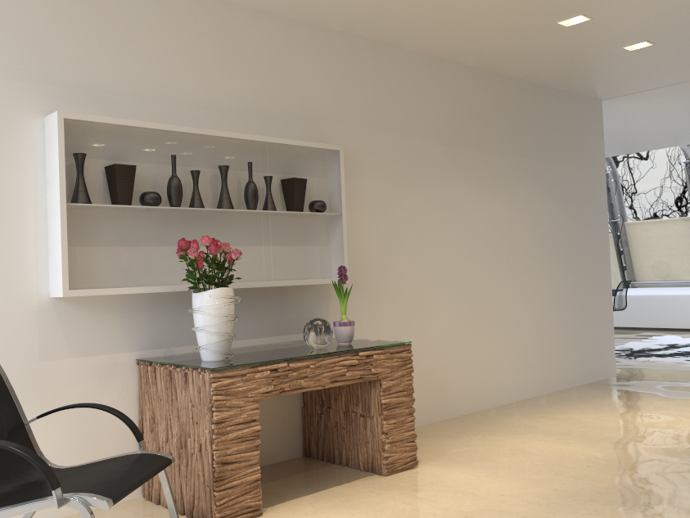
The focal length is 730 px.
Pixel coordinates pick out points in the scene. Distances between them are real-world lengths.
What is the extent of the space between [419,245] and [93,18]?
112 inches

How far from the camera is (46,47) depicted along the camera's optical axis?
12.2 feet

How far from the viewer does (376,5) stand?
4.68 metres

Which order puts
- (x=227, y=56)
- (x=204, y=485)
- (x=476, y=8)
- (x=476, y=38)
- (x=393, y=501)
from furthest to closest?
1. (x=476, y=38)
2. (x=476, y=8)
3. (x=227, y=56)
4. (x=393, y=501)
5. (x=204, y=485)

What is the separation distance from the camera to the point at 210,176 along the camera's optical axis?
4165 mm

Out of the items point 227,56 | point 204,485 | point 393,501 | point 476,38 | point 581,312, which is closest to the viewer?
point 204,485

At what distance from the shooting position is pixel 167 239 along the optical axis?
13.0 feet

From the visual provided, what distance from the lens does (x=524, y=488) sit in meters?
3.84

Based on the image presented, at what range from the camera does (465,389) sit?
5908mm

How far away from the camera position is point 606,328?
752 centimetres

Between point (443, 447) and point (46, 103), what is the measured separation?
3194 millimetres

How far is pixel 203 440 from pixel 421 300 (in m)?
2.52

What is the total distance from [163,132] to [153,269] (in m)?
0.75

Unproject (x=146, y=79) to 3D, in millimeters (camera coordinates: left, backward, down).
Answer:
(1126, -4100, -1015)

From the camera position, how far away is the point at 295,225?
4570 mm

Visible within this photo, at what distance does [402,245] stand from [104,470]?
312 cm

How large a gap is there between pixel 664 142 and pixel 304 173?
7741 millimetres

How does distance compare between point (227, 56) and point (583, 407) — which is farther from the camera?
point (583, 407)

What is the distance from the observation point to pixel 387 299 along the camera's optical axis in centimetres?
534

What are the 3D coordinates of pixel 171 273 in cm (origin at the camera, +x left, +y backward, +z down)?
(95, -397, 8)

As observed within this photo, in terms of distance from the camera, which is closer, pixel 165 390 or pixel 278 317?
pixel 165 390

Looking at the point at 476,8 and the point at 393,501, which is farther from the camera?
the point at 476,8

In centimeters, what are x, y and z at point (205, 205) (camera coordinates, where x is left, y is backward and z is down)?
(79, -413, -30)
